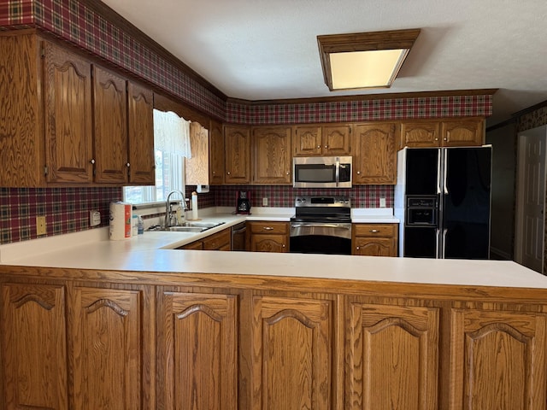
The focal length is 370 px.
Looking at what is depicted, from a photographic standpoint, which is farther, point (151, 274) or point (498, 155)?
point (498, 155)

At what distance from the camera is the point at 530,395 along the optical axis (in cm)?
138

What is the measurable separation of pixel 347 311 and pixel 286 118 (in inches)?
133

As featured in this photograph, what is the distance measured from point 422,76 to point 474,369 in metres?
2.86

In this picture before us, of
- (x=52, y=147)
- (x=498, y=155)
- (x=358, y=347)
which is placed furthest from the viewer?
(x=498, y=155)

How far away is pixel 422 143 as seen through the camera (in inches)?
165

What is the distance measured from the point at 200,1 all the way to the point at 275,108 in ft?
8.18

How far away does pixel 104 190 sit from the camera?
8.68 feet

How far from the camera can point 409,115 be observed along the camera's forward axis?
4.22 meters

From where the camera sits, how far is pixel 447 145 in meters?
4.15

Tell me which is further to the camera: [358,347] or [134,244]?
[134,244]

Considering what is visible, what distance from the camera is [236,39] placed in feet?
8.64

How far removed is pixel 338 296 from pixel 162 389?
91cm

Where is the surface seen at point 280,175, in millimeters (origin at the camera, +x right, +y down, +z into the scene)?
(90, -366, 4559)

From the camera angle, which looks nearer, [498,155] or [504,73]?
[504,73]

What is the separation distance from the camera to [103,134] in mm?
2168

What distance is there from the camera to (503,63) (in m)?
3.09

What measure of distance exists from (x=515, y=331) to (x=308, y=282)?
0.79 meters

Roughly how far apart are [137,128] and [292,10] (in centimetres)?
127

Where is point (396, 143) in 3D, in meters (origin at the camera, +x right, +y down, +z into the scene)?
(1.43, -0.72, 4.28)

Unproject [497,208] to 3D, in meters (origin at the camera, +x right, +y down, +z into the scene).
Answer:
(3.95, 0.07, 6.46)

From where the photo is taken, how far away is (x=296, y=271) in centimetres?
159

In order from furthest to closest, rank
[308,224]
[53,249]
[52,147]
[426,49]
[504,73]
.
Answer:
[308,224] → [504,73] → [426,49] → [53,249] → [52,147]
